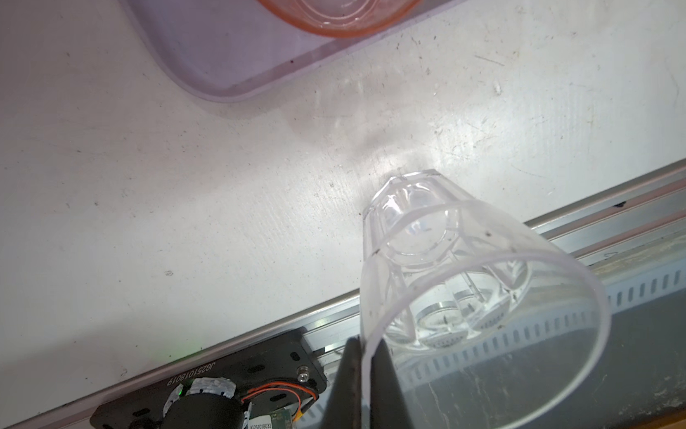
distance camera to the black mounting plate at [245, 363]	25.0 cm.
camera proximity the small white sticker at [260, 425] vs the point at [346, 135]	The point at [346, 135].
distance camera to the point at [160, 86]	16.1 cm.
more distant: the point at [322, 71] or the point at [123, 329]	The point at [123, 329].
the point at [368, 394] camera distance	7.2 cm.
estimated 3D distance, the point at [161, 224] to the small white sticker at [260, 425]	19.7 cm.
the black mounting plate at [245, 363] ↔ the point at [123, 329] distance	9.8 cm.
Euclidean distance the point at [368, 394] to the point at [244, 167]	14.9 cm.
